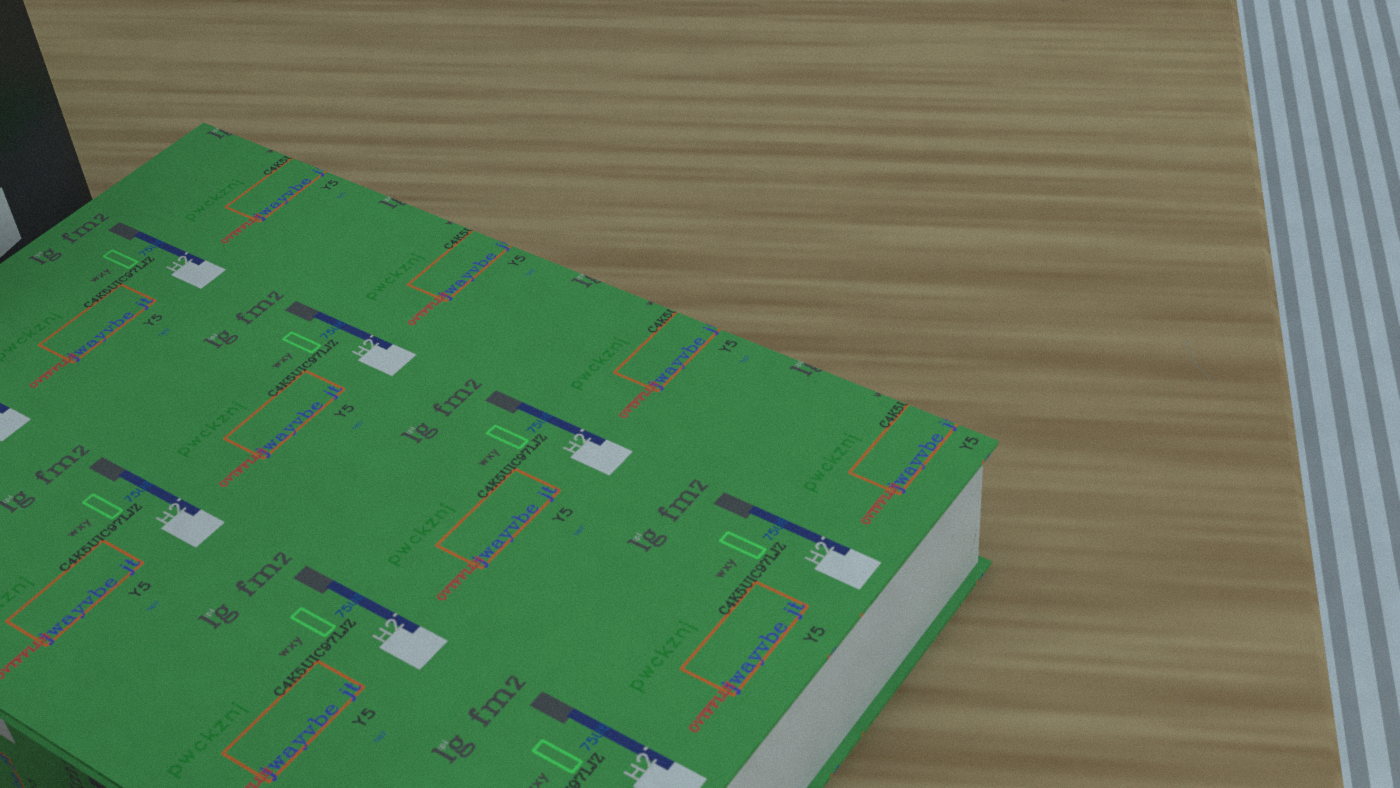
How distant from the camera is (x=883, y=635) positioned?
31.9 centimetres

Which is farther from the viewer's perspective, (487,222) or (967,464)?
(487,222)

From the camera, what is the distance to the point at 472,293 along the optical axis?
366 mm

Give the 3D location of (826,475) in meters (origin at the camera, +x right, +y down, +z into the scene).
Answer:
(0.022, 0.014, 0.324)

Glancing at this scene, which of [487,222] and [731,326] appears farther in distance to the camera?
[487,222]

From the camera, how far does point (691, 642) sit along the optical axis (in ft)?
0.98

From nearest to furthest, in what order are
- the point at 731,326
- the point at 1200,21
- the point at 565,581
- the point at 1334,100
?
1. the point at 565,581
2. the point at 731,326
3. the point at 1200,21
4. the point at 1334,100

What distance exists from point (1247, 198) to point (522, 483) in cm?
19.1

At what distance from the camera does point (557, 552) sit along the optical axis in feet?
1.03

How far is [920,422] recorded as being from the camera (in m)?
0.33

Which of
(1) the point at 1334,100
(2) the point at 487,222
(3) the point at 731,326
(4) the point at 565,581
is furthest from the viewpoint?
(1) the point at 1334,100

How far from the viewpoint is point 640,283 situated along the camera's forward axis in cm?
41.6

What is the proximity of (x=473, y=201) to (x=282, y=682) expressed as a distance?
17.1 cm

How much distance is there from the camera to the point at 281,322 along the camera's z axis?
1.192ft

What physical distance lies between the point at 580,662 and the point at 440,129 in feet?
0.67

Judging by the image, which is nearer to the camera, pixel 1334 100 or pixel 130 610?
pixel 130 610

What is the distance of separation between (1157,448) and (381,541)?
0.497ft

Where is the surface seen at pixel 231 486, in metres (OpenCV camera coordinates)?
(-0.082, 0.016, 0.331)

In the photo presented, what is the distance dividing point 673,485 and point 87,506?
0.335 feet

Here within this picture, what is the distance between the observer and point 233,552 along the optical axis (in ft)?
1.05

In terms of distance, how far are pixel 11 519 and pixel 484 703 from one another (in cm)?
9.7

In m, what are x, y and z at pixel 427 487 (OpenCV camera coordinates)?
(-0.047, 0.016, 0.328)

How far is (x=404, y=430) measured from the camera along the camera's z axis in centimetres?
33.9
